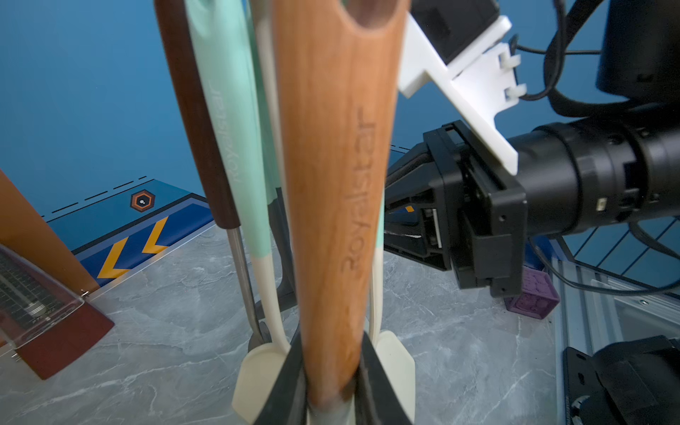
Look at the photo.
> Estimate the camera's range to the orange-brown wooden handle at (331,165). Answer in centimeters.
It's 4 centimeters away.
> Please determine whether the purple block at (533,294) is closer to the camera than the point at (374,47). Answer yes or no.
no
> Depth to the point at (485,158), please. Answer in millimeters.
I'd estimate 124 millimeters.
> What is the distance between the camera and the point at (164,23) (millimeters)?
That's 82 millimeters.
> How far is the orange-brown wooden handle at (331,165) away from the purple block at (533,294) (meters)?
roughly 0.50 meters
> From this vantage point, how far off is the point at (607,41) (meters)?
It's 0.11 meters away.
